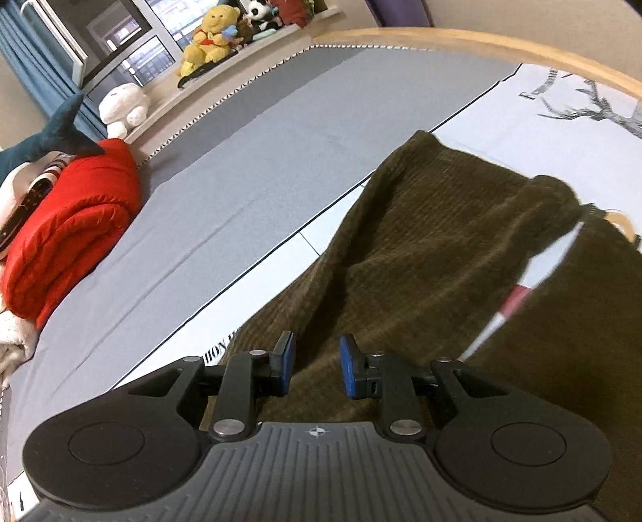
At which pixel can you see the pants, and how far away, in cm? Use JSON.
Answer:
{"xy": [421, 249], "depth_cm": 25.7}

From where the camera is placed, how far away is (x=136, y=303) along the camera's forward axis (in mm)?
453

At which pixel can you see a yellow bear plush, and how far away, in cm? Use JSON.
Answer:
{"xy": [206, 36], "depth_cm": 97.6}

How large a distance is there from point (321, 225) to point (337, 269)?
104 millimetres

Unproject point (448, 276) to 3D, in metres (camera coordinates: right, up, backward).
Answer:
(0.105, -0.005, -0.233)

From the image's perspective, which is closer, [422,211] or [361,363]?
[361,363]

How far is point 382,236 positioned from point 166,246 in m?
0.410

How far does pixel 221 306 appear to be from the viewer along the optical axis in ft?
1.149

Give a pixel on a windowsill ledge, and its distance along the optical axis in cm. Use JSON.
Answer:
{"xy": [240, 52], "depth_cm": 94.6}

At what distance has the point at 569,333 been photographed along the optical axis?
16.1cm

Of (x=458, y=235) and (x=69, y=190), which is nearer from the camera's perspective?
(x=458, y=235)

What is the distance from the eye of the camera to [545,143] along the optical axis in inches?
10.78

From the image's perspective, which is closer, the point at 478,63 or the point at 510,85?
the point at 510,85

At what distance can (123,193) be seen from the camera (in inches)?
25.06

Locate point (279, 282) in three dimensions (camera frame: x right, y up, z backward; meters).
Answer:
(-0.047, -0.013, -0.331)

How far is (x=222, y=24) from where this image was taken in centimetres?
94.0

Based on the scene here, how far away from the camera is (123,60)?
4.224ft

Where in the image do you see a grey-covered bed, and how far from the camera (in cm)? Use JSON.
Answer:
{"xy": [240, 168], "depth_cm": 55.2}

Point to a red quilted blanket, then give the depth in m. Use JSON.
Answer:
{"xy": [72, 233], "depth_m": 0.560}

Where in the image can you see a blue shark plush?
(44, 140)

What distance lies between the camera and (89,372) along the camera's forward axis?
0.412 m

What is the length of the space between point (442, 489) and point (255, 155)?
60.4 centimetres

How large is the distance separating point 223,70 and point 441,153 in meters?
1.060
